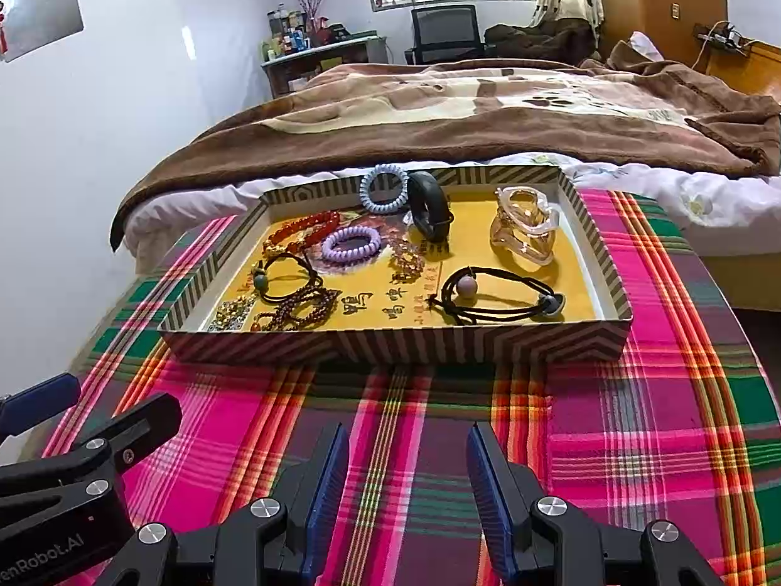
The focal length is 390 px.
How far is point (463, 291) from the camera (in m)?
0.26
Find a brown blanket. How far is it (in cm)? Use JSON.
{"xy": [628, 109], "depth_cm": 82.0}
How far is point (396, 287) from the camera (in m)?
0.29
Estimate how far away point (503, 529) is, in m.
0.07
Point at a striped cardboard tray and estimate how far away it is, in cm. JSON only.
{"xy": [597, 338], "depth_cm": 20.0}
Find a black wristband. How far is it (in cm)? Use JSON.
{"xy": [426, 200], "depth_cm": 29.1}
